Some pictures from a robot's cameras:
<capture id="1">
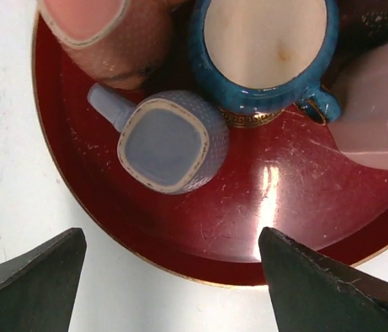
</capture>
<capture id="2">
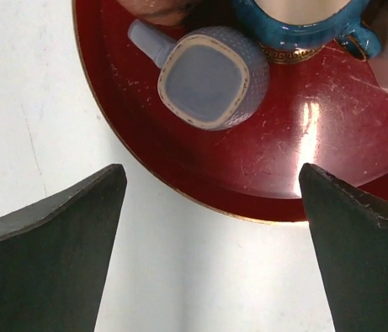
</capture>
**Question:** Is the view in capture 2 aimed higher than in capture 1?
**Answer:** no

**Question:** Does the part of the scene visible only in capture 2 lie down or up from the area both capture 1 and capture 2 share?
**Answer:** down

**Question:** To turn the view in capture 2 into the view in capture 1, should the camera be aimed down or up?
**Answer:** up

